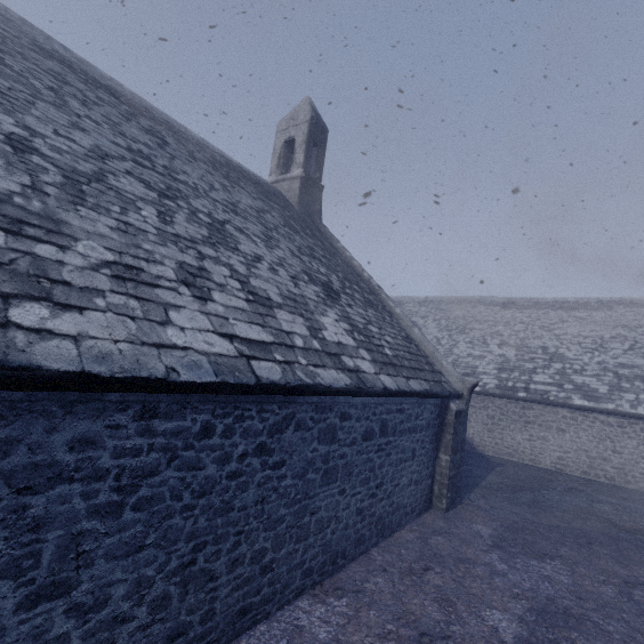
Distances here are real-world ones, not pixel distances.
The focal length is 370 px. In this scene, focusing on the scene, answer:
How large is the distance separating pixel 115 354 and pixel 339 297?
5980 mm

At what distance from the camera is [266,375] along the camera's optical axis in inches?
160

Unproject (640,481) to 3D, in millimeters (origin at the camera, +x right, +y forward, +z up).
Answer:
(12217, 13620, -6124)

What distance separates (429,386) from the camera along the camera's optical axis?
8.15 metres

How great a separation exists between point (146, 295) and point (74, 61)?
777 cm

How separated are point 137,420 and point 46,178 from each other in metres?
2.87

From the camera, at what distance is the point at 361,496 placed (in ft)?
19.9

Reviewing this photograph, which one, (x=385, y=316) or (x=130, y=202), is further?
(x=385, y=316)

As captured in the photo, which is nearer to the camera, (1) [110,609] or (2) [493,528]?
(1) [110,609]

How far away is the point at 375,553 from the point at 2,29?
442 inches

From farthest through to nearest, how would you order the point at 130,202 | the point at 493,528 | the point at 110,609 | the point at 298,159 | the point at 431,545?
1. the point at 298,159
2. the point at 493,528
3. the point at 431,545
4. the point at 130,202
5. the point at 110,609

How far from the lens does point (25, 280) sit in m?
2.84

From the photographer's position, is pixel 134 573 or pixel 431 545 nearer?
pixel 134 573

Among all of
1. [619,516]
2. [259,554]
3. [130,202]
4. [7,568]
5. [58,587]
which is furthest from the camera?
[619,516]

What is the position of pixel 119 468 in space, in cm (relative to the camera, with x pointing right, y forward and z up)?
(-164, 296, -119)

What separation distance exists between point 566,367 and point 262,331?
57.7ft

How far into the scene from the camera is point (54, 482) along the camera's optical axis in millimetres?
2614

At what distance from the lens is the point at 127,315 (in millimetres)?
3299

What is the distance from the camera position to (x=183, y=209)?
5.91 m

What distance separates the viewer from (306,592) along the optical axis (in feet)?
16.3

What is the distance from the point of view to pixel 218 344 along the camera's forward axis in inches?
154

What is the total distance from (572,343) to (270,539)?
1950cm

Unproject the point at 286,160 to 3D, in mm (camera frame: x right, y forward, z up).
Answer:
(-1359, 14046, 6114)
